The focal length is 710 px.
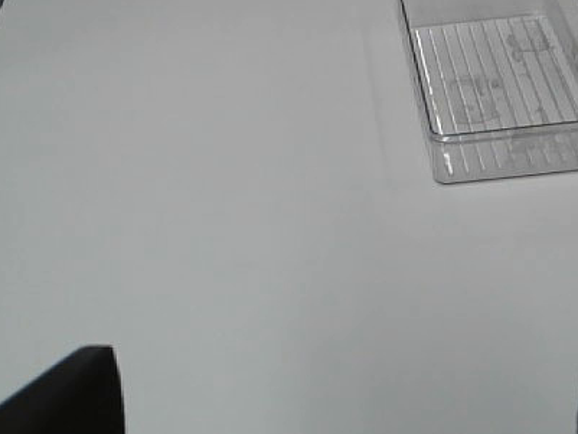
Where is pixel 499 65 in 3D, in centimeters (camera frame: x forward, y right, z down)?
(53.8, 16.2, -11.7)

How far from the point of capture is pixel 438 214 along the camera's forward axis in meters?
0.452

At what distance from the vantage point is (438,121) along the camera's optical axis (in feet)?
1.575

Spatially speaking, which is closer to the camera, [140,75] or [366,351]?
[366,351]

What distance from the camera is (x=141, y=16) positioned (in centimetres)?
62.6

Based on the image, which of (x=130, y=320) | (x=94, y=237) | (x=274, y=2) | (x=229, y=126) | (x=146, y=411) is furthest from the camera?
(x=274, y=2)

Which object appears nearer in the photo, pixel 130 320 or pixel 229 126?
pixel 130 320

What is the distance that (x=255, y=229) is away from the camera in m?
0.461

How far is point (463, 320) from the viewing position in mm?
400

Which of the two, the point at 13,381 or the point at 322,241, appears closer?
the point at 13,381

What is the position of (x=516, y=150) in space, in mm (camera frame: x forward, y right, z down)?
(452, 148, -43)

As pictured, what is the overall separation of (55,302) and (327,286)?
0.536 feet

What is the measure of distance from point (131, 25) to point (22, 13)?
103mm

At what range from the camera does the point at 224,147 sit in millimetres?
512

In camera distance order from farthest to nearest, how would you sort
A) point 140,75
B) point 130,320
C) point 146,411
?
point 140,75 → point 130,320 → point 146,411

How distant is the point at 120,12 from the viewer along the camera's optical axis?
632mm

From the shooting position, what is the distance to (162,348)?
413mm

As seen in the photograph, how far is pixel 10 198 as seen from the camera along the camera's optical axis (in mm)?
503

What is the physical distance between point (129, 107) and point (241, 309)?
0.687 feet

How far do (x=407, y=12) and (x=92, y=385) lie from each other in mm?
512

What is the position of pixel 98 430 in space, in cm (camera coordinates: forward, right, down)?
(11.2, -2.9, 3.2)

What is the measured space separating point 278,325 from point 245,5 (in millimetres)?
324

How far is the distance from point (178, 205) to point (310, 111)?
0.122 meters
